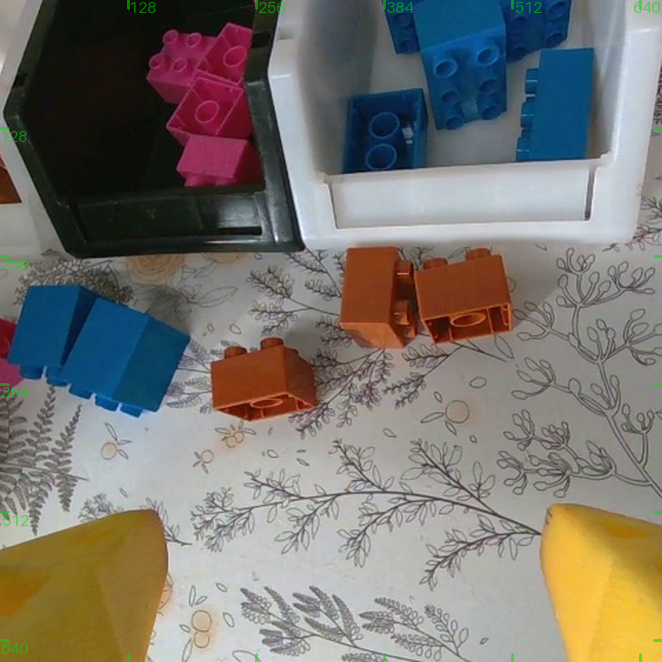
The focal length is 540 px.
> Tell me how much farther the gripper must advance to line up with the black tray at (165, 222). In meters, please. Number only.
0.160
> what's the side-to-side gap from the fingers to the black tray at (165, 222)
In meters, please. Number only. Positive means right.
-0.078
